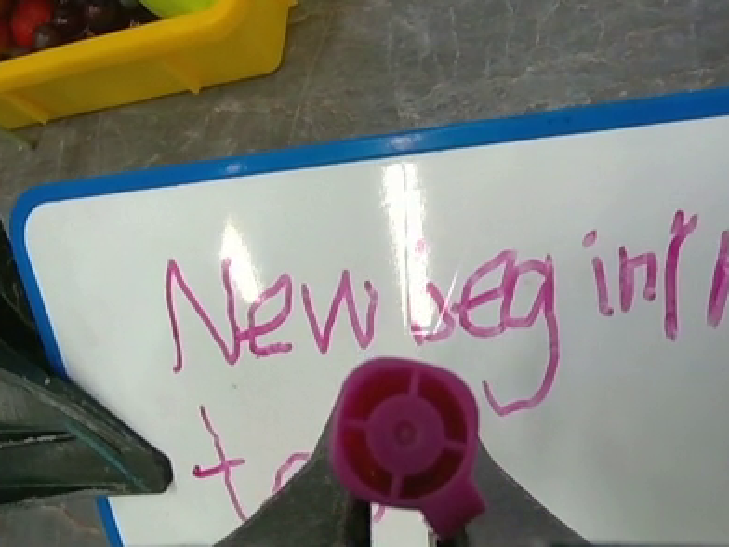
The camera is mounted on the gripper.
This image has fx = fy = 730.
> Need to know the nearer one: the yellow plastic tray or the pink marker.
pink marker
> Teleop here, how wide is the pink marker so I can set the jaws? Use inches. Number only.
0.6
> Estimate the distance between the camera and the whiteboard. Use inches. Number only.
6.5
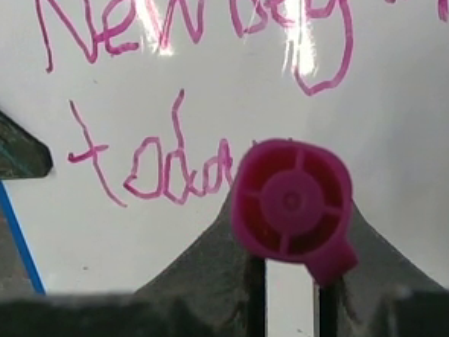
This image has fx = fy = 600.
> Estimate the distance between the camera and the pink marker. Use inches. Number only.
3.1
